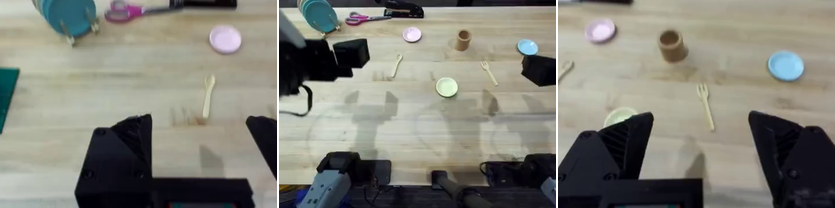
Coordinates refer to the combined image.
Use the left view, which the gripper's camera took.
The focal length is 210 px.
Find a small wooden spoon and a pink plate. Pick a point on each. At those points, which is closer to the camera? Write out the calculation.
Small wooden spoon: pixel (208, 96), depth ≈ 48.0 cm
Pink plate: pixel (225, 39), depth ≈ 53.2 cm
Compare the depths: 48.0 < 53.2
Closer to the camera: small wooden spoon
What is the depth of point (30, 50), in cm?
52.1
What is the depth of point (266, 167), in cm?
43.0
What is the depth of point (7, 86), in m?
0.48
